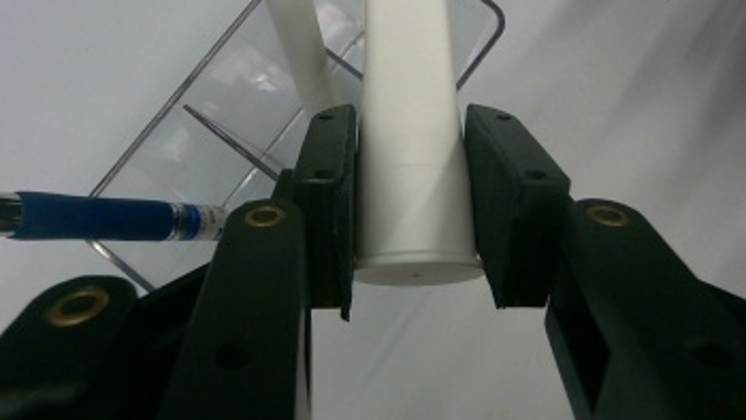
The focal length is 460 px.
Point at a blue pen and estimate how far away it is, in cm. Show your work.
Location: (99, 218)
Edges: (76, 197), (76, 239)
Size in pixels = 239 - 197 = 42 px
Physical size ≈ 1.1 cm
Distance from the camera = focal length · physical size / size in pixels = 460 · 1.1 / 42 = 12.0 cm
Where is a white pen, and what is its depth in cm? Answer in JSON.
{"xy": [284, 5], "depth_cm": 12.3}
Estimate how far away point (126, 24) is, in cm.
23.4
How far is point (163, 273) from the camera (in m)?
0.219
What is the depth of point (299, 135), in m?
0.229
